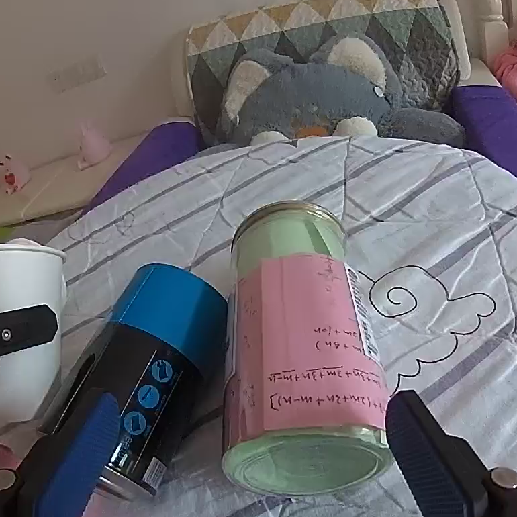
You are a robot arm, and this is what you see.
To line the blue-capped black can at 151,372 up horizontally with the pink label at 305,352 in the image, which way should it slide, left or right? right
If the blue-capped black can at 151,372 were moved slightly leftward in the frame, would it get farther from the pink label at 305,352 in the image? yes
